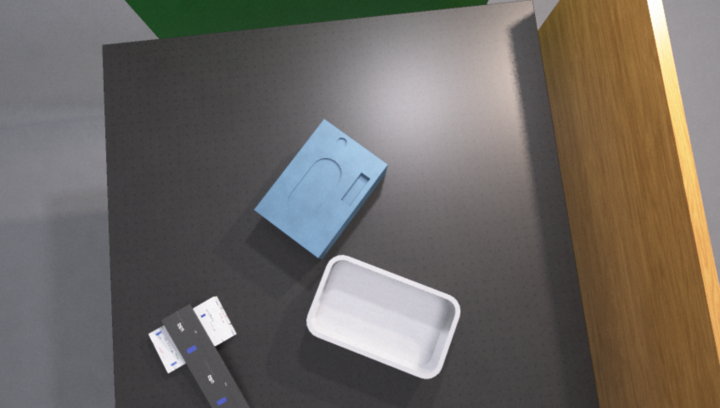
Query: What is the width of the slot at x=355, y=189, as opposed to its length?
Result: Approx. 0.8 inches
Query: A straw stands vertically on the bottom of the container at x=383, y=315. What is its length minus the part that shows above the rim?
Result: Approx. 2.8 inches
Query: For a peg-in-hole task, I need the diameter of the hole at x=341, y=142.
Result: Approx. 0.7 inches
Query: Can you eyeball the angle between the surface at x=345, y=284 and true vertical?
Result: Approx. 90°
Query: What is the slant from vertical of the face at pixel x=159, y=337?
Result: Approx. 90°
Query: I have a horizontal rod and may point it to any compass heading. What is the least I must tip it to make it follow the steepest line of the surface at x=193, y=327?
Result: Approx. 8°
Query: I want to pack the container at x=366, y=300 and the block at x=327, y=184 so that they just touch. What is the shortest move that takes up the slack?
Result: Approx. 0.7 inches
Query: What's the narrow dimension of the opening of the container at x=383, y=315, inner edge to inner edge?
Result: Approx. 4.9 inches
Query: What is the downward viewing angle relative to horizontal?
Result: Approx. 82°
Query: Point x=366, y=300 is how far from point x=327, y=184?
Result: Approx. 8.7 inches
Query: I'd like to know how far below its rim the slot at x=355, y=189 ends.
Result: Approx. 0.3 inches
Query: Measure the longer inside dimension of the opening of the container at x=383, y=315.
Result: Approx. 8.6 inches
